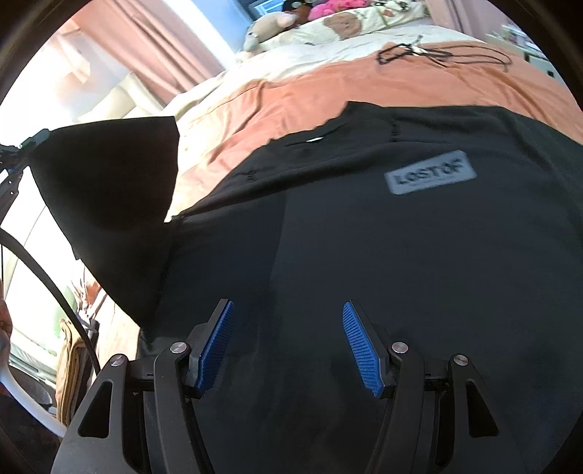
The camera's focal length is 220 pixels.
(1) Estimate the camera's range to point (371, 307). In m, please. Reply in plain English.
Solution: From the viewpoint of this photo, point (371, 307) is 0.162 m away.
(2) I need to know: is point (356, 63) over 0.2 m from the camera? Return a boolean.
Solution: true
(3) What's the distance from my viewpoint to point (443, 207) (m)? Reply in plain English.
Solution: Measured from the camera, point (443, 207) is 0.167 m away.
